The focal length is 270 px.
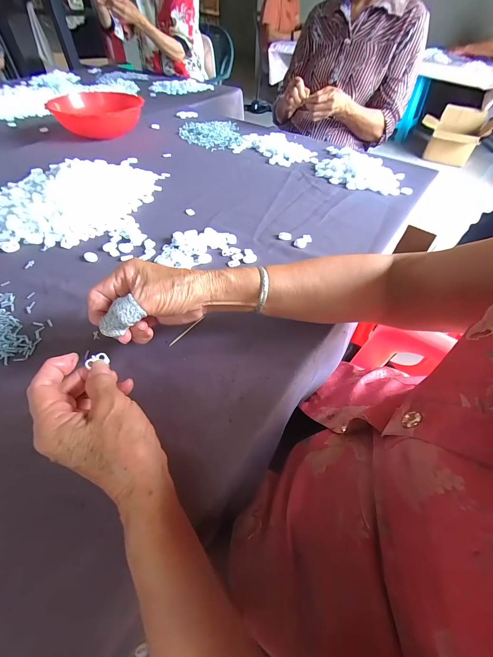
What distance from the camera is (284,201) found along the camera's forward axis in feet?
1.866

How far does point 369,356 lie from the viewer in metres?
0.475

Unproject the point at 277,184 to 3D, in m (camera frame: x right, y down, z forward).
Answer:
(0.070, -0.325, 0.617)

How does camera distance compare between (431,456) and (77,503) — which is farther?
(77,503)

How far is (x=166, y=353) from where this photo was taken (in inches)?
12.96

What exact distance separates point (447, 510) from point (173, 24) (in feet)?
5.907

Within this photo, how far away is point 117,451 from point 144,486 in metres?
0.030

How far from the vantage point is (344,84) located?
33.71 inches

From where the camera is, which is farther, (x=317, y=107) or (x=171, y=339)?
(x=317, y=107)

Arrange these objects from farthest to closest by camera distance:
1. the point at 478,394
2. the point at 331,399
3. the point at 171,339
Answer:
the point at 331,399 → the point at 171,339 → the point at 478,394

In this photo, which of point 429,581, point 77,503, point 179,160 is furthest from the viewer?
point 179,160

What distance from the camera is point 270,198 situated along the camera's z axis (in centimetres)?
57.8

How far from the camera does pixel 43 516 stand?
0.225m

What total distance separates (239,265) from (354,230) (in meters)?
0.247

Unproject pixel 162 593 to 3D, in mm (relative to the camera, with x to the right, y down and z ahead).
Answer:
(-48, 152, 157)

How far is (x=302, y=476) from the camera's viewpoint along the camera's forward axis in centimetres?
27.9

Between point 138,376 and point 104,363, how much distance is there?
6.2 cm

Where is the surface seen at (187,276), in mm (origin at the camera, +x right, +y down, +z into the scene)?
(-59, -52, 271)

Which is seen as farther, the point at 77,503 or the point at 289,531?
the point at 289,531

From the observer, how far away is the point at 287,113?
2.990 feet

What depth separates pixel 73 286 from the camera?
15.57 inches

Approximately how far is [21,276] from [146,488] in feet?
1.291

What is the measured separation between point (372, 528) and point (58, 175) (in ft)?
2.286
